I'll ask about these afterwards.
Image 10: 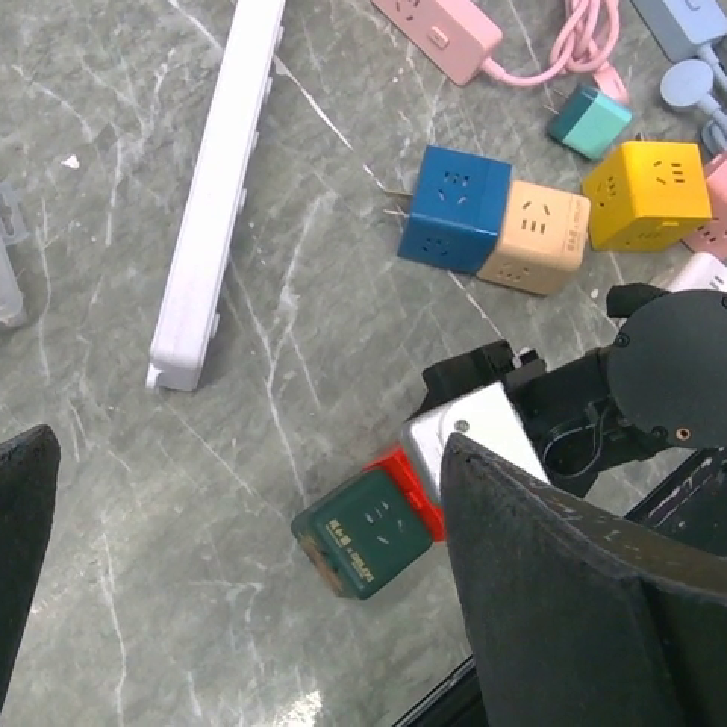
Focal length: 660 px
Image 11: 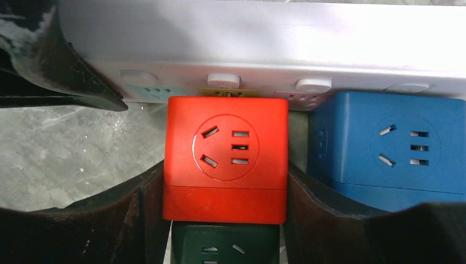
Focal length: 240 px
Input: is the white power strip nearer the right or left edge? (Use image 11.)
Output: Right
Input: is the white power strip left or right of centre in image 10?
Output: Left
